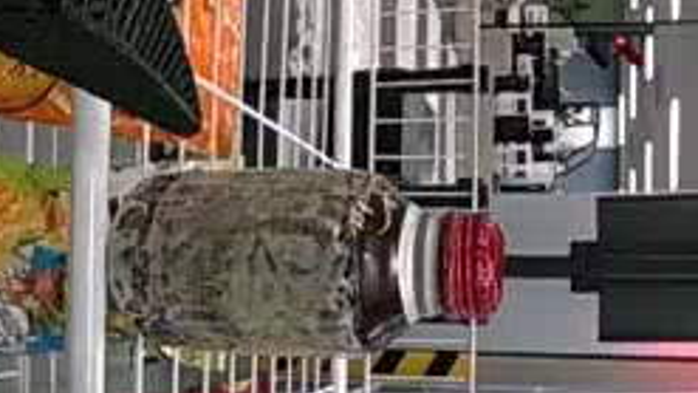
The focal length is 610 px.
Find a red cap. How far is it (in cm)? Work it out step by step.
Pixel: (470, 238)
Edges: (473, 216), (473, 318)
Size in the image = 318 − 216 = 102 px
Real size ≈ 3.4 cm
Distance from the camera = focal length × real size / size in the image = 610 × 3.4 / 102 = 20.3 cm
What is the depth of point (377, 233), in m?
0.193
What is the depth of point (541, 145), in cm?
834.6
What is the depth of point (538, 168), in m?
8.304
